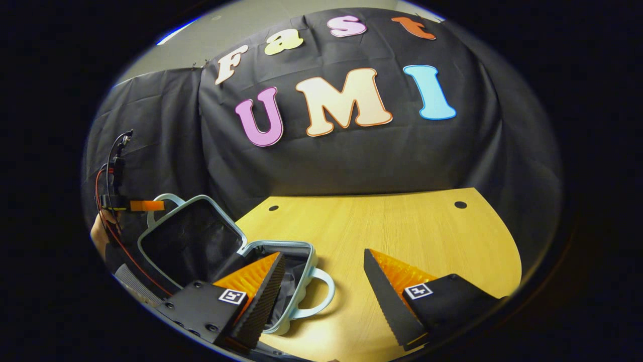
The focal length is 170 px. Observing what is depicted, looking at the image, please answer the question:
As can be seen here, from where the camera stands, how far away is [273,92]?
0.58m

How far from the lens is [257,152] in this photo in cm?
72.8

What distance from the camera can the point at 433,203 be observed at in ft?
1.71

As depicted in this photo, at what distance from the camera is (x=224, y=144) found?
0.73 meters

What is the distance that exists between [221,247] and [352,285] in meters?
0.36

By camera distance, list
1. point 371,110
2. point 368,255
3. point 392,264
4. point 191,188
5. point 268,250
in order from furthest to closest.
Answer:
point 191,188
point 371,110
point 268,250
point 368,255
point 392,264

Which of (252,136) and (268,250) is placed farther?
(252,136)

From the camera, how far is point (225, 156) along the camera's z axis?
76.2cm

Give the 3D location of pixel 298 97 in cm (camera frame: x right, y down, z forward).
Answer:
(-9.9, -43.1, 59.8)

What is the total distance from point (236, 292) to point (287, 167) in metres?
0.72

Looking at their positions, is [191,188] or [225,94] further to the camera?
[191,188]

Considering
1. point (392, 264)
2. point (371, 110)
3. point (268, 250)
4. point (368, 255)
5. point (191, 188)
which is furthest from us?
point (191, 188)

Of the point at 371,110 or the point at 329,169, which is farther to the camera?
the point at 329,169

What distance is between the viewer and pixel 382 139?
59.7 centimetres

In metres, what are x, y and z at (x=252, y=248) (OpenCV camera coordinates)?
(-0.205, 0.212, 0.414)

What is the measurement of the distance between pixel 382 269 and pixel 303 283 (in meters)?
0.25

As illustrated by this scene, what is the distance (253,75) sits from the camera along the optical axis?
59.6 cm

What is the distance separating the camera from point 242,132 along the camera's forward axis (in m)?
0.70

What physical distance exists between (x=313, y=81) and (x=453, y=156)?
0.71 meters

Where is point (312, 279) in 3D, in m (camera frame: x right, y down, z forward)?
(-0.022, 0.272, 0.344)

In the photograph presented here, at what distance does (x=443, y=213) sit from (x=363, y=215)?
0.31 meters

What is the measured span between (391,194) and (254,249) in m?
0.59

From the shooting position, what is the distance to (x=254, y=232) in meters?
0.60
